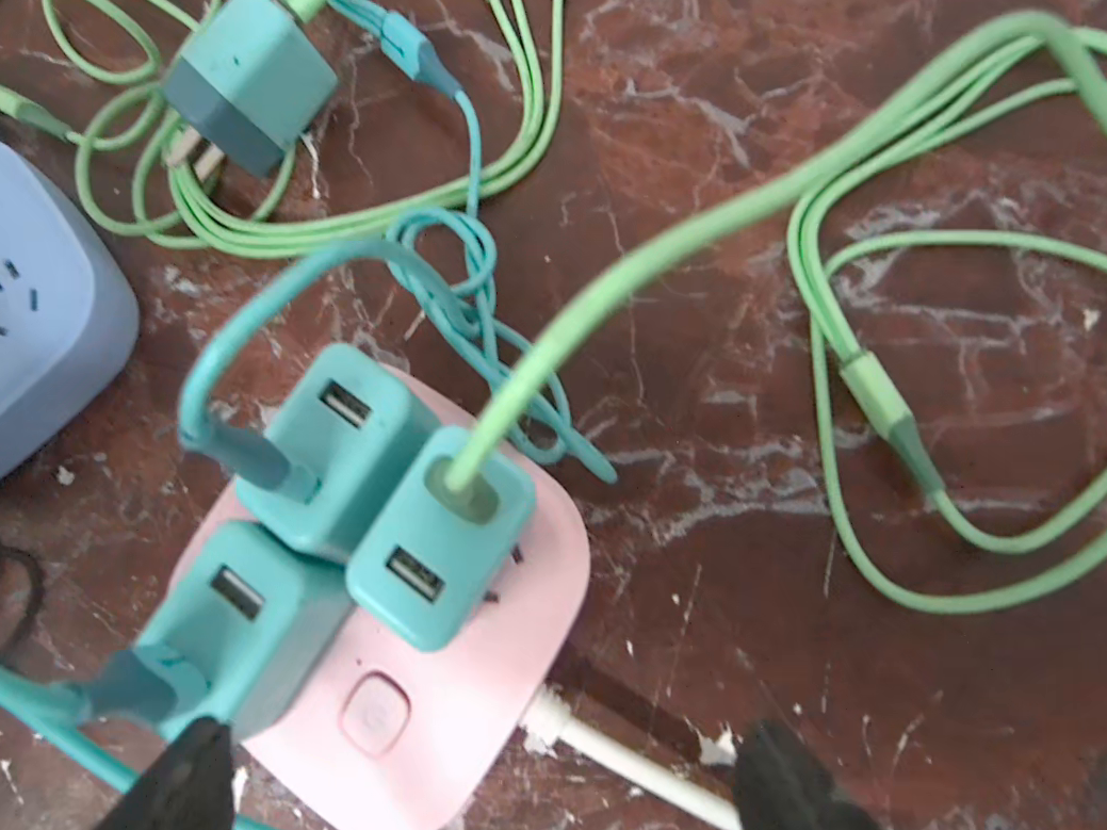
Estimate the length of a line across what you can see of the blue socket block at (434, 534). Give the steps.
True size ≈ 2.6 cm
Edge pixels: (387, 503), (495, 575)
Size in pixels = sqrt((495 - 387)^2 + (575 - 503)^2) = 130 px
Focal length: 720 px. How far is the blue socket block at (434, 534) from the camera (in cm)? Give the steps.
Depth = focal length * true size / size in pixels = 720 * 2.6 / 130 = 14.4 cm
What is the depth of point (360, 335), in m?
0.247
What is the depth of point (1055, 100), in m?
0.244
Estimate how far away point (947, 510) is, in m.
0.201
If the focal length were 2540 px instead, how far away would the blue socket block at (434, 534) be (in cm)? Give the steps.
Depth = focal length * true size / size in pixels = 2540 * 2.6 / 130 = 50.8 cm
